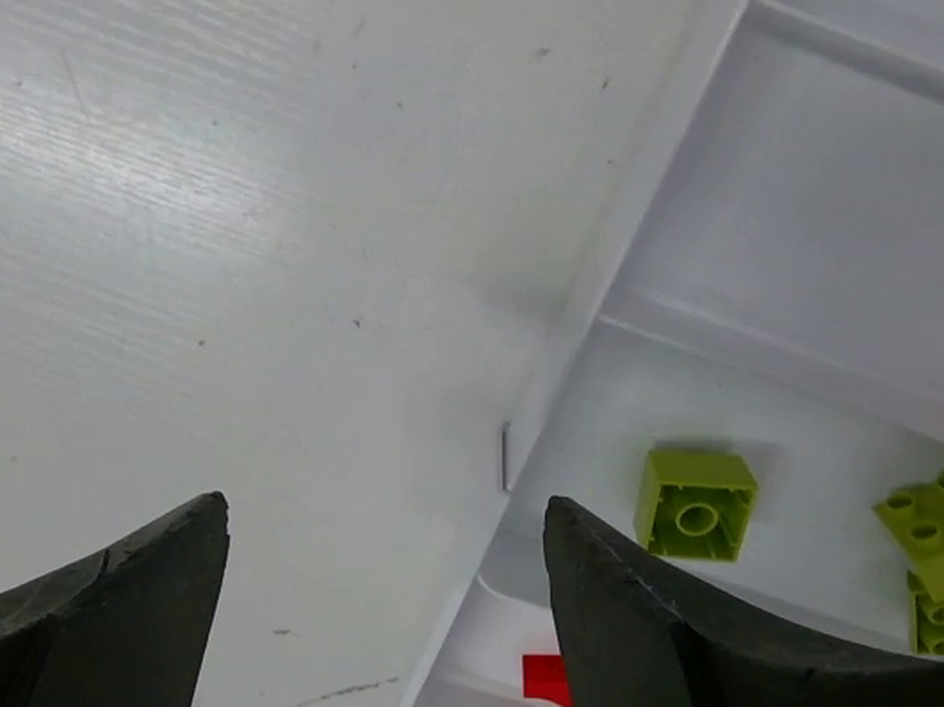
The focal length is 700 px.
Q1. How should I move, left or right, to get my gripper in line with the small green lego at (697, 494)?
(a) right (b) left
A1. (a) right

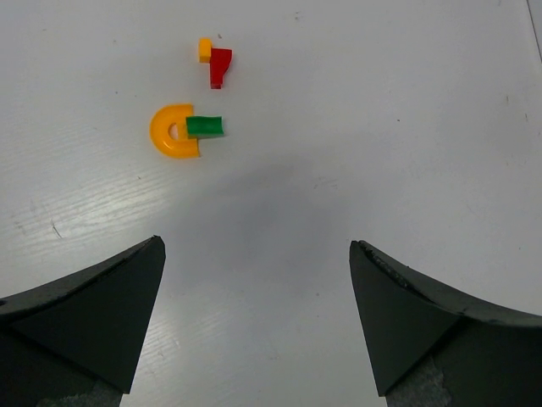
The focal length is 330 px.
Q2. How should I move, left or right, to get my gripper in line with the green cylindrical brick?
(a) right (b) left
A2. (b) left

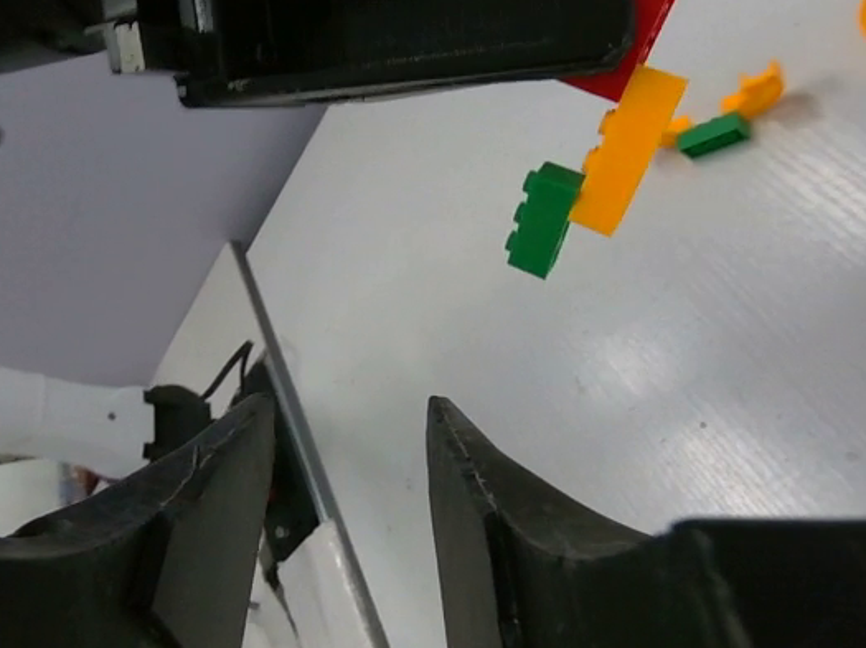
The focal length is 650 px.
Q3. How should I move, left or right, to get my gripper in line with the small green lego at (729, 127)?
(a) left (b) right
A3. (b) right

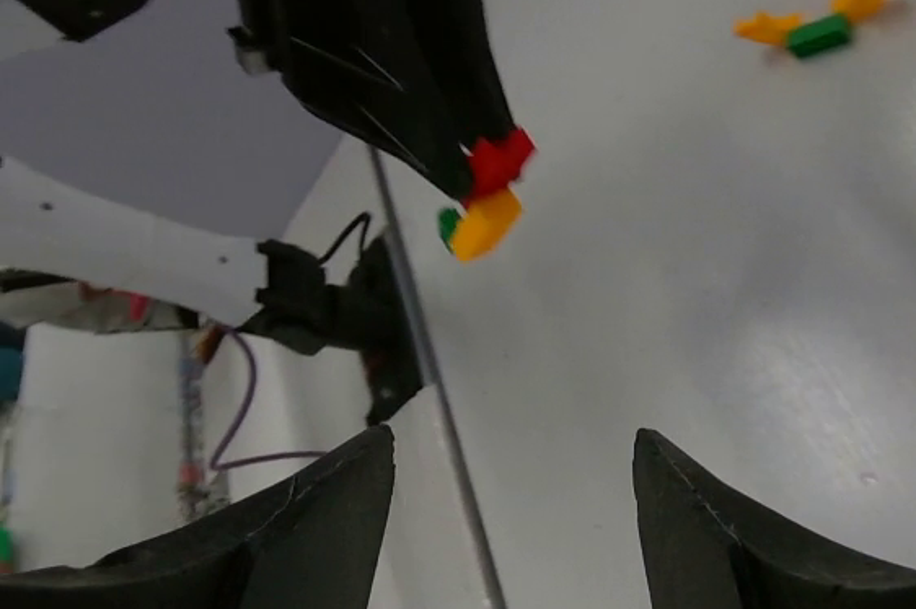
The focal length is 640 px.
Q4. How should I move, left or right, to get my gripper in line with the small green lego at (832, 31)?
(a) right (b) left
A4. (a) right

